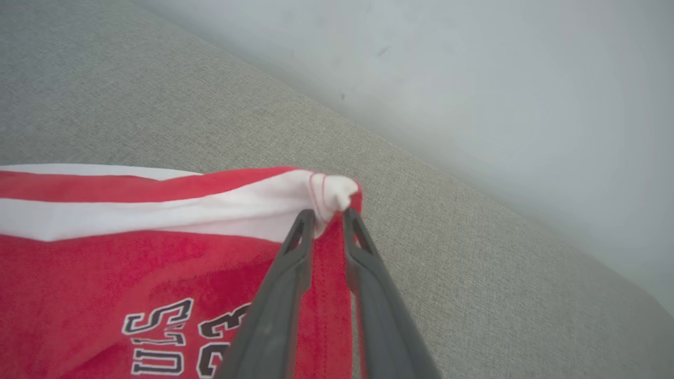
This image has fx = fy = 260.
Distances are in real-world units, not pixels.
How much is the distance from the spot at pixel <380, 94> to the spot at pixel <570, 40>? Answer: Approx. 19.4 centimetres.
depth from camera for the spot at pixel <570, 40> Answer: Approx. 21.2 centimetres.
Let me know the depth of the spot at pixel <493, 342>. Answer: Approx. 17.6 centimetres.
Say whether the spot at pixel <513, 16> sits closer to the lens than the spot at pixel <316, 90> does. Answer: Yes.
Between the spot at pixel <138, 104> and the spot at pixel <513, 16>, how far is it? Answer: Approx. 32.8 centimetres.
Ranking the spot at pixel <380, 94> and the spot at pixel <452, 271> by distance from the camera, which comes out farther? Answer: The spot at pixel <380, 94>.
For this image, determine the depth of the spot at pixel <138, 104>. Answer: Approx. 20.0 centimetres.
